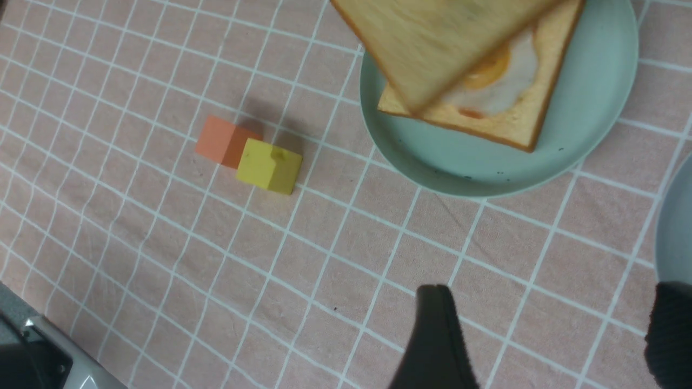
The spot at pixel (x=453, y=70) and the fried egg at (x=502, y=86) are 9.8cm apart.
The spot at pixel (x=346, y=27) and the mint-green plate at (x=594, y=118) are 21.1cm apart.
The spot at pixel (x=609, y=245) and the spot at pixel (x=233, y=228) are 29.5cm apart.
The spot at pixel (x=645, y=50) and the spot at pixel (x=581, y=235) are 12.5cm apart.
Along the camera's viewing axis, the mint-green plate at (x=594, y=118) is 31.5cm out.
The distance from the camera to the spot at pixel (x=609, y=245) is 30.6cm.
